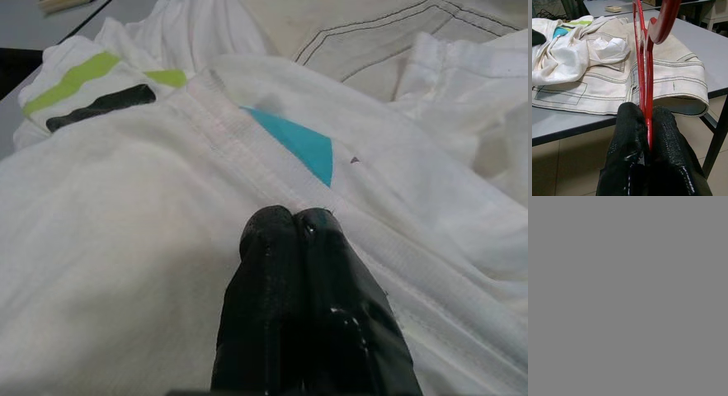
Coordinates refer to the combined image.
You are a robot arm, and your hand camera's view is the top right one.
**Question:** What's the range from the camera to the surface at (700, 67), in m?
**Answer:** 0.255 metres

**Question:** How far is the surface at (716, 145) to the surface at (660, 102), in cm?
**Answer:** 40.8 centimetres

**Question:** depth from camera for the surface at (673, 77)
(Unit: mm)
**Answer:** 224 millimetres

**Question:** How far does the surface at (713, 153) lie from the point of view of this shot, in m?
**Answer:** 0.553 metres

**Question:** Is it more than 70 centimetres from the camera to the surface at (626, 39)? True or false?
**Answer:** false

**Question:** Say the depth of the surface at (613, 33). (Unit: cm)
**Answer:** 43.7 centimetres

